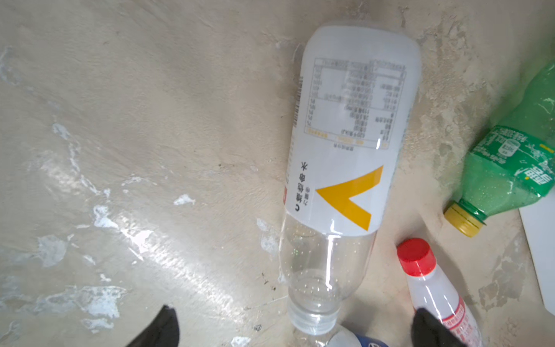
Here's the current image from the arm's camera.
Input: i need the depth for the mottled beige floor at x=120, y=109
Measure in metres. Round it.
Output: The camera is 0.16 m from the mottled beige floor at x=120, y=109.
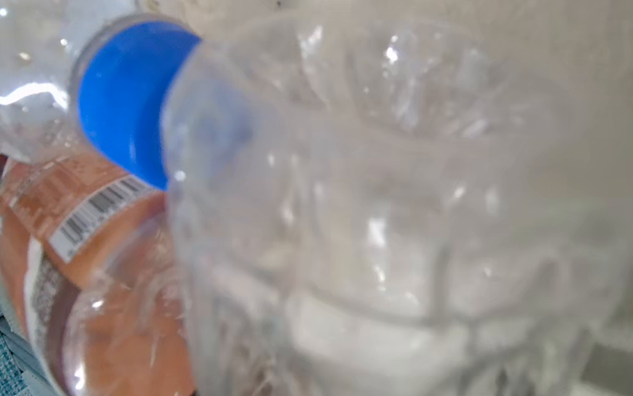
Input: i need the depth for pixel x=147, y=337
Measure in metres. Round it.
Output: The camera is 0.11 m from pixel x=147, y=337.
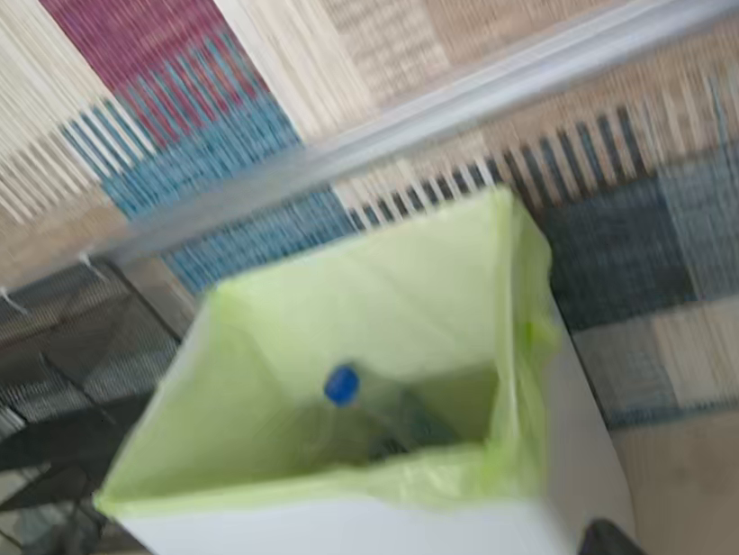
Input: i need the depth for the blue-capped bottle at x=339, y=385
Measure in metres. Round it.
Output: The camera is 0.55 m from the blue-capped bottle at x=339, y=385.
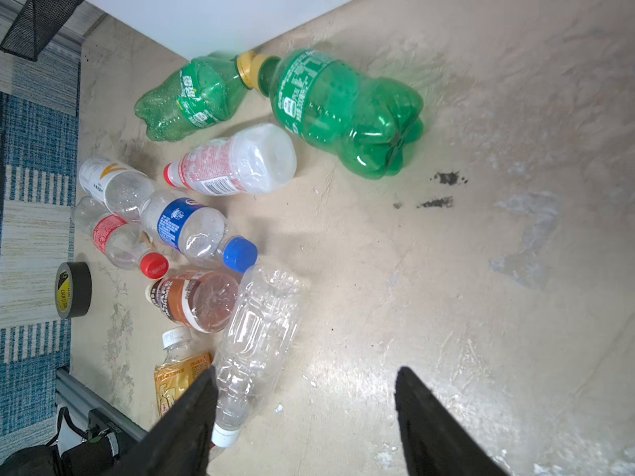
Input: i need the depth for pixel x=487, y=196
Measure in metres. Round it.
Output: The camera is 0.19 m from pixel x=487, y=196.
